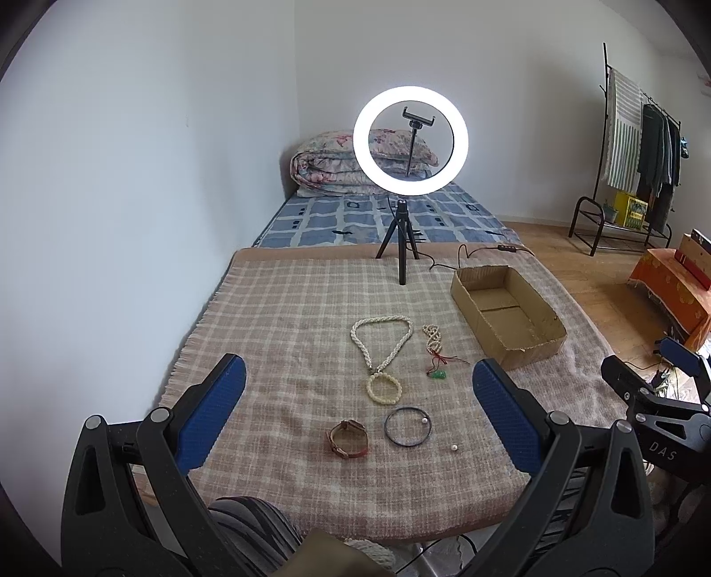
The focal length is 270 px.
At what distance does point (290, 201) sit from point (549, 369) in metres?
1.29

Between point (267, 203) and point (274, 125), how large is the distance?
0.39 m

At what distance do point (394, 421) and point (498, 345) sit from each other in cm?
21.6

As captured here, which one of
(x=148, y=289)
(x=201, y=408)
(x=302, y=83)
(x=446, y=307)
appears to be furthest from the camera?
(x=302, y=83)

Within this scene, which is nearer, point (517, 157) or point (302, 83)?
point (302, 83)

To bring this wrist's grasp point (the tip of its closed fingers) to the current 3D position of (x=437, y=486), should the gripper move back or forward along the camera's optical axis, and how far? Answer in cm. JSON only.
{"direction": "forward", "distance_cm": 14.8}

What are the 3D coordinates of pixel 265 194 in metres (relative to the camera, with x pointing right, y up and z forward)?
(-0.380, 0.355, 1.055)

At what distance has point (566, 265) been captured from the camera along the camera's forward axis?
1369 millimetres

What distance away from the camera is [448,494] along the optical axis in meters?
0.27

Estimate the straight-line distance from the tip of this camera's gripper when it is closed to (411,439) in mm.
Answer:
303

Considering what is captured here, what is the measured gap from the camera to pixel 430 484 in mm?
282

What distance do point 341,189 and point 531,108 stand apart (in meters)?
1.58

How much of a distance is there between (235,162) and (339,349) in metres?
0.66

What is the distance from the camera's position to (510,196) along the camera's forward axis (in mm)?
1816

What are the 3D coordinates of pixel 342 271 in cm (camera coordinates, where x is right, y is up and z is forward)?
(-3.8, 2.2, 72.1)

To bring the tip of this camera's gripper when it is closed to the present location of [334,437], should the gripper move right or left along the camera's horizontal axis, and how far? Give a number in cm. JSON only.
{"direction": "left", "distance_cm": 3.3}

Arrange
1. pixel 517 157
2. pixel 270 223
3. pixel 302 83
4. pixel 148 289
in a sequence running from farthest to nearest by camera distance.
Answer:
pixel 517 157 → pixel 302 83 → pixel 270 223 → pixel 148 289

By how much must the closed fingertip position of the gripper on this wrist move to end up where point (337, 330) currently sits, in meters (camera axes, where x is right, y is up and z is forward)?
(-0.038, -0.065, 0.409)

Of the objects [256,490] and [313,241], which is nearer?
[256,490]

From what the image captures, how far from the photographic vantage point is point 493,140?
1.59m

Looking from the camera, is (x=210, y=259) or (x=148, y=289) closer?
(x=148, y=289)

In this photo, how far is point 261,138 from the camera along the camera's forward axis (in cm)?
94.5

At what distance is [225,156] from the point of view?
0.67 meters

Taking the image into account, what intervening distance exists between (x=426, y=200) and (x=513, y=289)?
31.70 inches

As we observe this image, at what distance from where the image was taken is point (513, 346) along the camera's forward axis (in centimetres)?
46.4

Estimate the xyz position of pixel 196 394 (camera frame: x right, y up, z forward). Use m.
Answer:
(-0.054, -0.039, 0.076)

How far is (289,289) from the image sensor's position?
65.5 centimetres
